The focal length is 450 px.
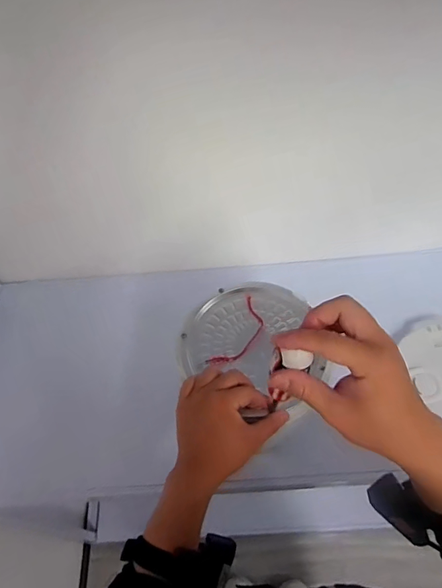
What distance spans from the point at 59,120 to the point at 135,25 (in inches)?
7.64

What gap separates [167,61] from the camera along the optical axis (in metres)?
0.75

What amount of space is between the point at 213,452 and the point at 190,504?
0.182 ft

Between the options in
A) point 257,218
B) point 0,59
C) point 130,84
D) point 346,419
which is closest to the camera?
point 346,419

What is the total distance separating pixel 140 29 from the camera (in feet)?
2.35

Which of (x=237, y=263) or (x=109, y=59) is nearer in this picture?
(x=109, y=59)

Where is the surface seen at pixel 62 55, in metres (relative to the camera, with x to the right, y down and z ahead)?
(-0.247, -0.372, 0.705)

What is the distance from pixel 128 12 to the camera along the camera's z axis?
2.303 feet

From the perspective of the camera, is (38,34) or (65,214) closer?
(38,34)

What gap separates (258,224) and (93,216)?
30.3 cm

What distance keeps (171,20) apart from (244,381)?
590 mm

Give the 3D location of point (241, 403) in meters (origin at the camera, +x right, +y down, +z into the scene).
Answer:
(0.023, 0.124, 0.513)

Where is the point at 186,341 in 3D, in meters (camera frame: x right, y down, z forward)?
(-0.046, 0.063, 0.594)

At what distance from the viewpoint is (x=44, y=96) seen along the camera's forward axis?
2.370 feet

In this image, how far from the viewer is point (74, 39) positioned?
27.56 inches

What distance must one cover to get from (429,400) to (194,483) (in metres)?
0.44

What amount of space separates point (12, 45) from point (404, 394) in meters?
0.71

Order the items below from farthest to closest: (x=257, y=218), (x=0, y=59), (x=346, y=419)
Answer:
(x=257, y=218), (x=0, y=59), (x=346, y=419)

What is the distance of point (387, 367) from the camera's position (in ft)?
1.14

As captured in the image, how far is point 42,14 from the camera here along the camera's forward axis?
66.8cm

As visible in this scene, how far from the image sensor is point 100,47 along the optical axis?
71.5 cm

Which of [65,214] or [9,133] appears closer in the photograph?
[9,133]

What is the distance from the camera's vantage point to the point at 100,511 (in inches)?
57.41
